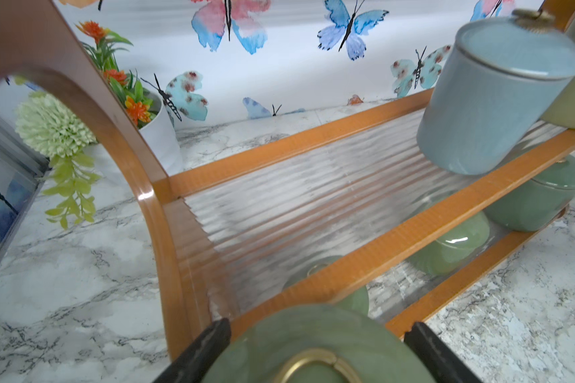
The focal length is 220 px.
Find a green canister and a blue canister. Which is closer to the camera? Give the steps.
Green canister: at (527, 209), depth ≈ 27.9 cm
Blue canister: at (514, 61), depth ≈ 13.7 cm
Compare the depths: 13.7 < 27.9
Answer: blue canister
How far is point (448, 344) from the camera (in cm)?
26.2
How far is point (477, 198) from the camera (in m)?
0.181
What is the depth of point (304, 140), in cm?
21.7
